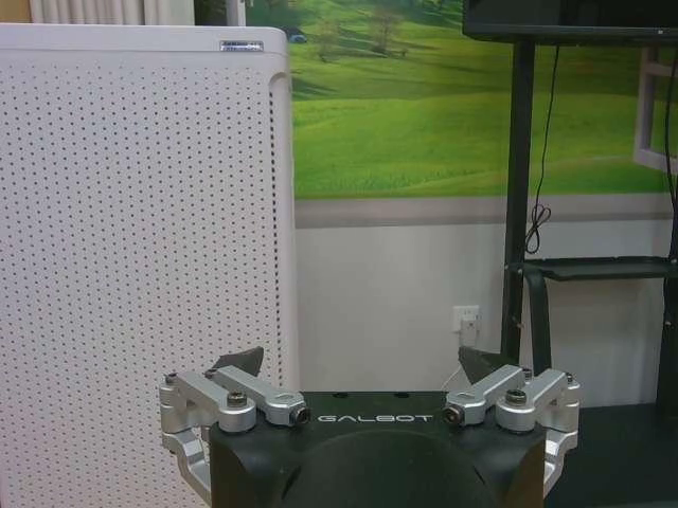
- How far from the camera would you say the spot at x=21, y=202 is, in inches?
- Approximately 27.3 in.
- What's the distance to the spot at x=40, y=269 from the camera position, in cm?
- Somewhere near 71.2 cm.
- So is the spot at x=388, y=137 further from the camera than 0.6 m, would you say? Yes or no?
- Yes
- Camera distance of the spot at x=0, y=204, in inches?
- It's about 27.3 in away.
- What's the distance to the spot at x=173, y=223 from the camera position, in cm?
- I'd say 71.4 cm.
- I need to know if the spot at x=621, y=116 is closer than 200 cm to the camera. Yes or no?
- Yes
